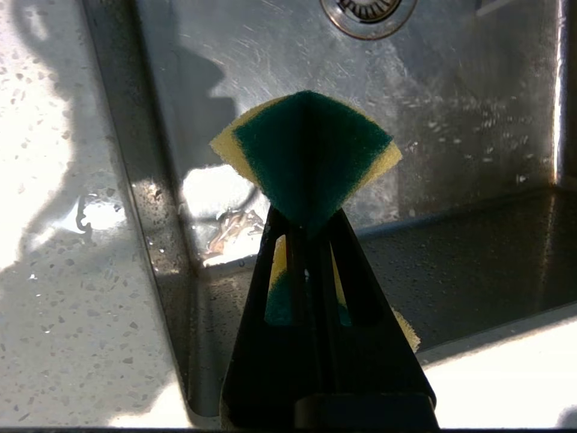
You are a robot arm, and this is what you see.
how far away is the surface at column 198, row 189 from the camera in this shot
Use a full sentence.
The estimated depth of the surface at column 198, row 189 from the camera is 39.8 centimetres.
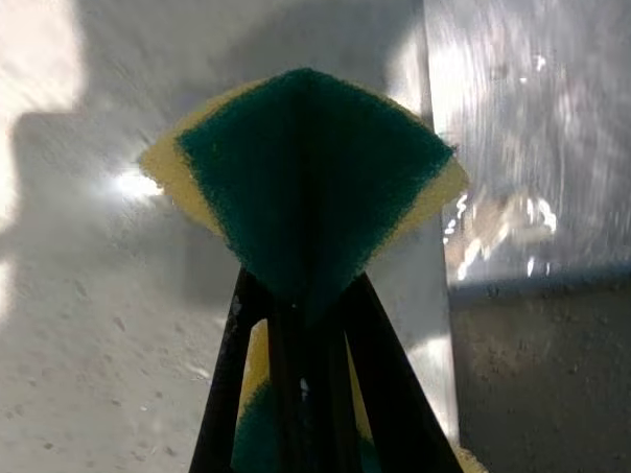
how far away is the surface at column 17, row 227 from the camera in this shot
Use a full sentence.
The estimated depth of the surface at column 17, row 227 from the camera is 16.6 centimetres.
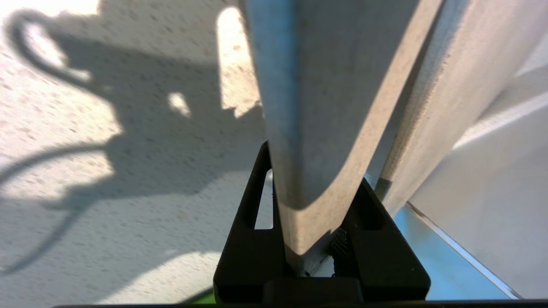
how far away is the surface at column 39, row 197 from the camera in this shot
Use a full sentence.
The estimated depth of the surface at column 39, row 197 from the camera is 14.9 centimetres.
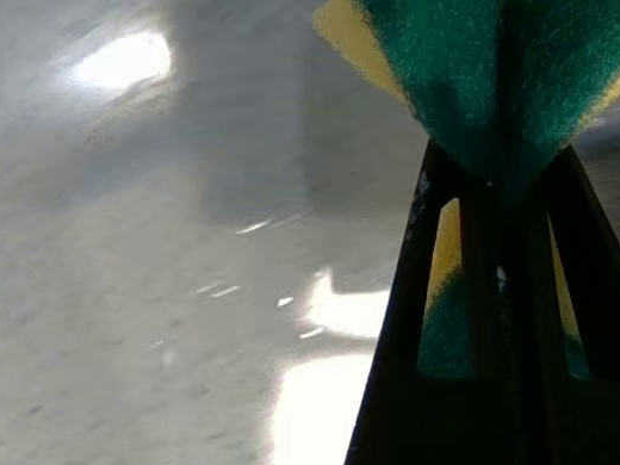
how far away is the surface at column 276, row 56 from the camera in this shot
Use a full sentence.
The estimated depth of the surface at column 276, row 56 from the camera is 15.8 centimetres.
